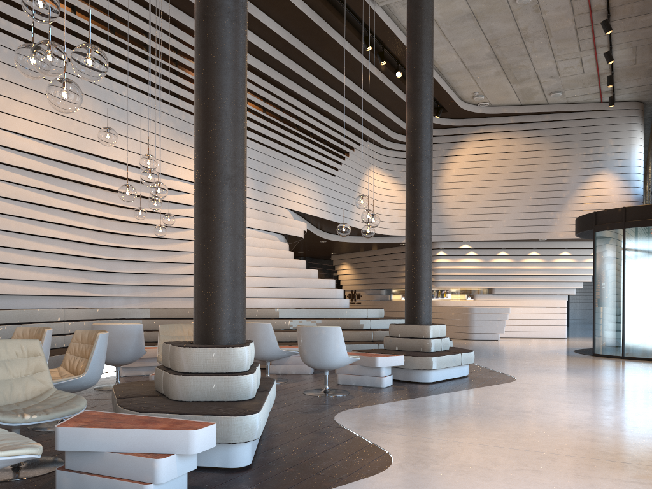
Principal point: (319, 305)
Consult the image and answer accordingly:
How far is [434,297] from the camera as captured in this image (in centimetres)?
1682

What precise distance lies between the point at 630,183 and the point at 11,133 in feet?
45.5

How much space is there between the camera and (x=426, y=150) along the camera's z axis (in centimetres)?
776

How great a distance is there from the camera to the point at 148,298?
8.82m

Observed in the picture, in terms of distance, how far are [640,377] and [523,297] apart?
8725mm

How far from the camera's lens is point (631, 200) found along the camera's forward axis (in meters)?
14.2

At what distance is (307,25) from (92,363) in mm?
7558

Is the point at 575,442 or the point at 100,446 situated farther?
the point at 575,442

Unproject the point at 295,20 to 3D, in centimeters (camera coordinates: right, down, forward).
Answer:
(-41, -481, 947)

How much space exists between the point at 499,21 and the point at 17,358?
10067mm

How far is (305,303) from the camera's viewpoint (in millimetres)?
9708

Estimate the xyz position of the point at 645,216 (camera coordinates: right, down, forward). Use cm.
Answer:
(580, -159, 999)

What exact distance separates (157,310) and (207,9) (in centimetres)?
568

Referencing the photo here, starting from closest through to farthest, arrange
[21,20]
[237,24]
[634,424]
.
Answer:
[237,24] → [634,424] → [21,20]

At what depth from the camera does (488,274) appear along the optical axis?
629 inches

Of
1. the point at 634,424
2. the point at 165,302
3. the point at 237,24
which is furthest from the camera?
the point at 165,302

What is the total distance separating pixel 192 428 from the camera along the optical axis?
2.86 meters

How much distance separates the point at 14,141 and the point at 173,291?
3.26 meters

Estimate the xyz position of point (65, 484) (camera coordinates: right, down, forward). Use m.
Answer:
(-1.32, 0.93, 2.92)

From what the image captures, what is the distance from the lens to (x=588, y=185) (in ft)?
47.4

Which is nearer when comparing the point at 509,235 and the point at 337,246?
the point at 509,235

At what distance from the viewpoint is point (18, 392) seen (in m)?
3.58

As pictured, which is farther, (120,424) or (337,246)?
(337,246)
